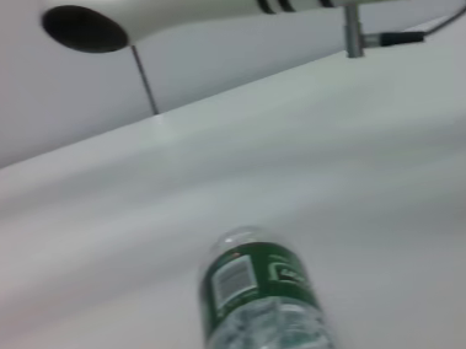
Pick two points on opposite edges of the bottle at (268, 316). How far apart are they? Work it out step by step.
True size ≈ 5.7 cm
Endpoints: (203, 324), (321, 310)
Size in the image = √((321 − 203)² + (324 − 310)²) = 119 px
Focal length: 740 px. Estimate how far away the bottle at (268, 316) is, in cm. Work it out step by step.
Depth = focal length × true size / size in the image = 740 × 5.7 / 119 = 35.4 cm
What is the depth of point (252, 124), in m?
0.735
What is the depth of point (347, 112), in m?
0.702
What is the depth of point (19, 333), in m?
0.486
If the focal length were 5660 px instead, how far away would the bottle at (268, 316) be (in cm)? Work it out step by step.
Depth = focal length × true size / size in the image = 5660 × 5.7 / 119 = 271.1 cm
